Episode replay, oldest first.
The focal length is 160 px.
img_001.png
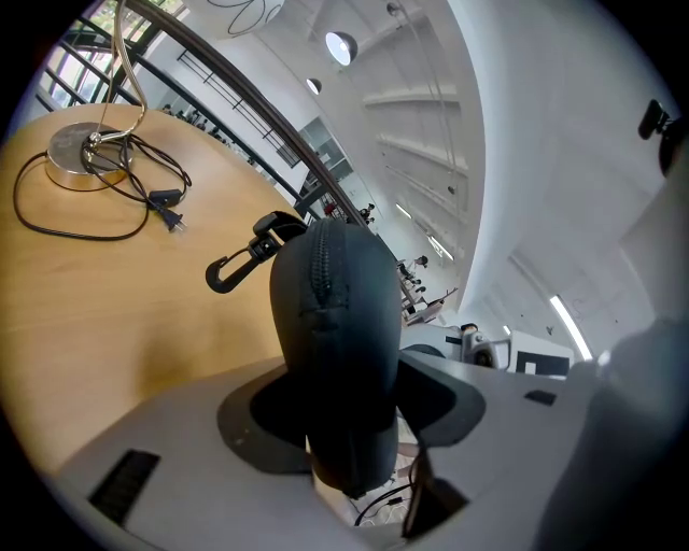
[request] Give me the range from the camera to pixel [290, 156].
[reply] 4.41 metres
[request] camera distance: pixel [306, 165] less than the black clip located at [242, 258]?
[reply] no
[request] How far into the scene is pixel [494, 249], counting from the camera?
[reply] 2.23 metres
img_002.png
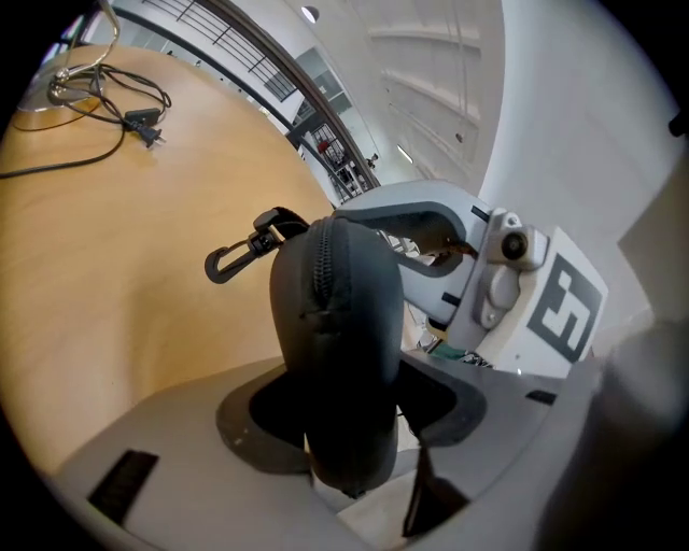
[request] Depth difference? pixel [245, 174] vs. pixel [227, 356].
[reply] 0.13 metres
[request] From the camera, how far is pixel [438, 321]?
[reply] 0.10 metres
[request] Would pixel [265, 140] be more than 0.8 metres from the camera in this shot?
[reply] no
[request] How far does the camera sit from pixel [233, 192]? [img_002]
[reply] 0.22 metres
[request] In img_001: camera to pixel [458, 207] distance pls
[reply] 3.38 metres
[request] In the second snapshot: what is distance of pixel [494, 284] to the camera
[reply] 0.08 metres
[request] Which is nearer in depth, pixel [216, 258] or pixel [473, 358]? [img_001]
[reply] pixel [473, 358]
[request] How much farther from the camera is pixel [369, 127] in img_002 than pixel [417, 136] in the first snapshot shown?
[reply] 0.92 metres
